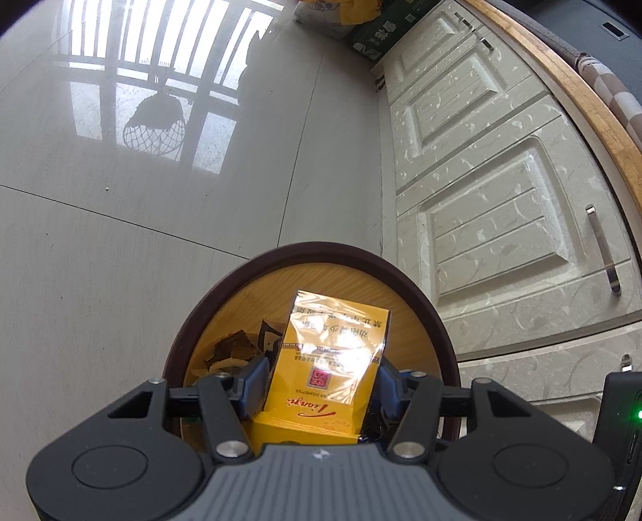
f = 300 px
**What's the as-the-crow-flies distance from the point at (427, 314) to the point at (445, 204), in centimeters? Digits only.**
28.4

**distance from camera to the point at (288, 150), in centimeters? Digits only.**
58.1

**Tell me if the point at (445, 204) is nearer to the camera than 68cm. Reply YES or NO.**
YES

